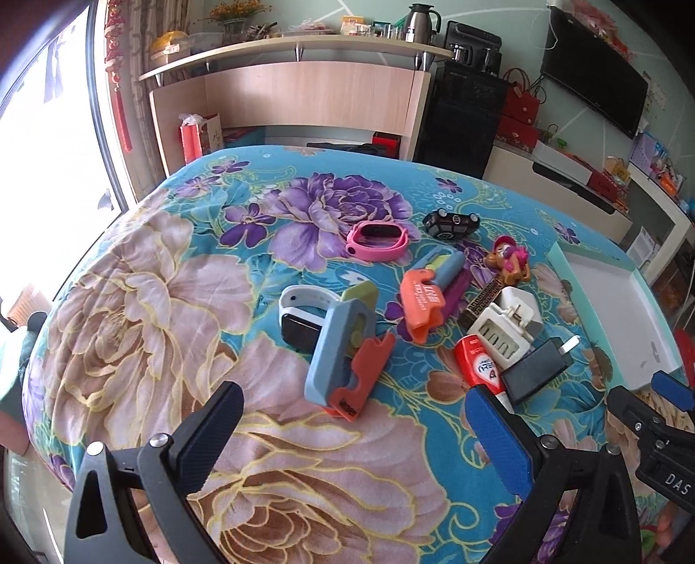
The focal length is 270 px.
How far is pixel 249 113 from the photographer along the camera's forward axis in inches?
46.00

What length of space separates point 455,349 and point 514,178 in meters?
1.419

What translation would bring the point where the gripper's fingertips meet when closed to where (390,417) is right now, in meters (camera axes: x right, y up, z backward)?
(0.026, -0.039, -0.035)

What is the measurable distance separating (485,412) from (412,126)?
1.066 meters

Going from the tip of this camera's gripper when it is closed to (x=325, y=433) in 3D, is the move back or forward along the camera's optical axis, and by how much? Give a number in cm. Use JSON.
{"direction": "forward", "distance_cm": 2.7}

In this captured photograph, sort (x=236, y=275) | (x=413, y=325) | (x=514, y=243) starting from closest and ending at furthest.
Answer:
1. (x=413, y=325)
2. (x=236, y=275)
3. (x=514, y=243)

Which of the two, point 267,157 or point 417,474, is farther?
point 267,157

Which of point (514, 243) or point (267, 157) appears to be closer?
point (514, 243)

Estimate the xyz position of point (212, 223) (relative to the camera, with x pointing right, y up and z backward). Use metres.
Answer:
(-0.163, 0.096, -0.269)

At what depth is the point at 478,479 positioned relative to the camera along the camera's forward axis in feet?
0.457

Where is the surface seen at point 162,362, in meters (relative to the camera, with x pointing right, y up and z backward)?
(-0.152, -0.045, -0.170)

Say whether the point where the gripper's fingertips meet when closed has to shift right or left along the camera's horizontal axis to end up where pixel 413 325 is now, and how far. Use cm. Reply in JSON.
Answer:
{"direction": "right", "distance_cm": 4.2}

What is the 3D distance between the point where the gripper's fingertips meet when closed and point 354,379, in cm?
3.2

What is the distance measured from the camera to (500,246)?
0.886 feet

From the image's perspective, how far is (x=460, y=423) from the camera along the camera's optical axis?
0.166m

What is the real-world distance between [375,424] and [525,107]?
1698 mm

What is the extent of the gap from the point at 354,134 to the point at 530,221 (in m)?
1.402

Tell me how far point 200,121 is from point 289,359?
4.473 ft

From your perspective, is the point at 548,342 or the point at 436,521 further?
the point at 548,342

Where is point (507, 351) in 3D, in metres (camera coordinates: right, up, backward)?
(0.128, -0.037, -0.191)

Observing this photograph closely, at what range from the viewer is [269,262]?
0.811 feet

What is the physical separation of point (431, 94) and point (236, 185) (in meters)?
1.233

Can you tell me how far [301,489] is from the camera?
0.132m

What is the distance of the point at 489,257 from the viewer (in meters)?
0.277

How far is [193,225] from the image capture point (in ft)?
0.864

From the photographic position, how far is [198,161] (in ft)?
1.321

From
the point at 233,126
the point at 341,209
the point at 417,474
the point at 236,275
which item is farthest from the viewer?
the point at 233,126
